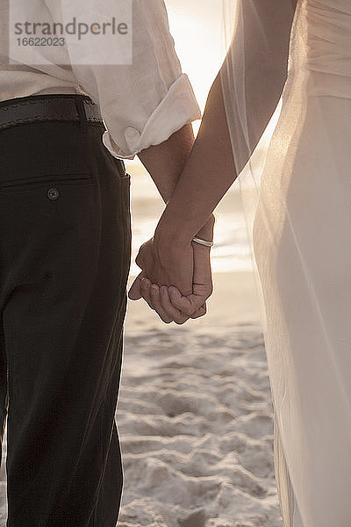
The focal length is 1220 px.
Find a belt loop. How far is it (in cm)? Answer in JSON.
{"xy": [82, 114], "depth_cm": 157.8}
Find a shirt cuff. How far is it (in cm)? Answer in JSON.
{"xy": [159, 121], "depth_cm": 154.4}
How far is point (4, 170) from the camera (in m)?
1.536
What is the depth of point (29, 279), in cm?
157.1
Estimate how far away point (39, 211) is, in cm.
154.4
